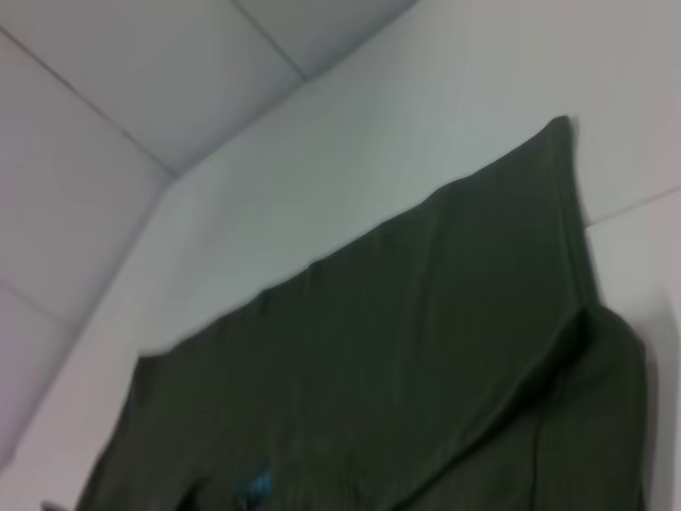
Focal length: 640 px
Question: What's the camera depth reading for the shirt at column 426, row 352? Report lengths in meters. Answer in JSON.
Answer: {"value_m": 0.411}

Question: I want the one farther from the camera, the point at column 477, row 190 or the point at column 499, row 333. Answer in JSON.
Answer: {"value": "point at column 477, row 190"}

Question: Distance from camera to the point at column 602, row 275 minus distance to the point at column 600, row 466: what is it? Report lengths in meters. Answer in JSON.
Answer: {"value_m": 0.077}

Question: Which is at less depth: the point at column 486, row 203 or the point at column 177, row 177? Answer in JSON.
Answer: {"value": "point at column 486, row 203"}

